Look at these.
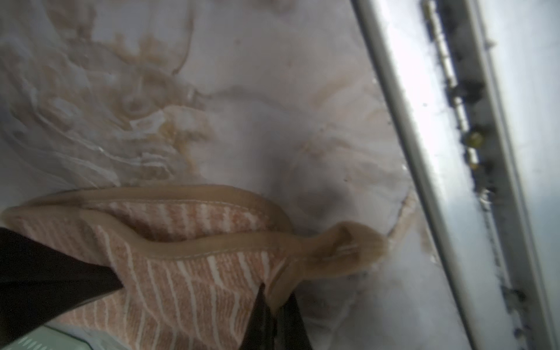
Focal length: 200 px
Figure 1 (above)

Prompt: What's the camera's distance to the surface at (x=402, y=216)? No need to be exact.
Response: Approximately 6 cm

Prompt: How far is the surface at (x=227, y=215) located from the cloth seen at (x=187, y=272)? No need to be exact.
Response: Approximately 5 cm

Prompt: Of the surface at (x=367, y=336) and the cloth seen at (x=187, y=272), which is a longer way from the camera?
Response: The cloth seen at (x=187, y=272)

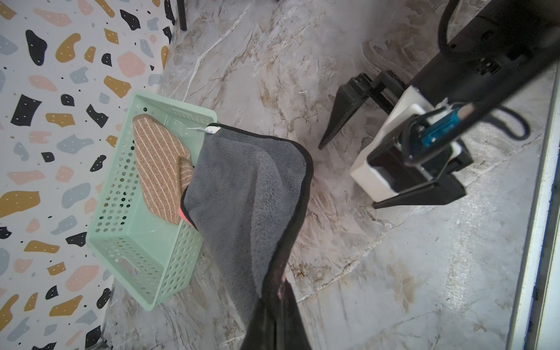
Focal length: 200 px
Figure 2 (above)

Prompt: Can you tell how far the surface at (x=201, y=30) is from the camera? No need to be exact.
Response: Approximately 47 cm

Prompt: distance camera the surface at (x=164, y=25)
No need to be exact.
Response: Approximately 53 cm

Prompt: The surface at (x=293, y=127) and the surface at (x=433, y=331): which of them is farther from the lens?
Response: The surface at (x=293, y=127)

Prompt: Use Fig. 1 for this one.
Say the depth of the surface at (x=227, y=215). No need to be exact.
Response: Approximately 9 cm

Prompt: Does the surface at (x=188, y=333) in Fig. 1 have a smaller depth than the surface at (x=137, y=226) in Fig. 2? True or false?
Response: True

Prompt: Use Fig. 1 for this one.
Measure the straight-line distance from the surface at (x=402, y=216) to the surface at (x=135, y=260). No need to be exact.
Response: Approximately 14 cm

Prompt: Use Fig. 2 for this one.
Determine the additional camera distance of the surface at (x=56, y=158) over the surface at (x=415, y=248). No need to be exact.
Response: Approximately 13 cm

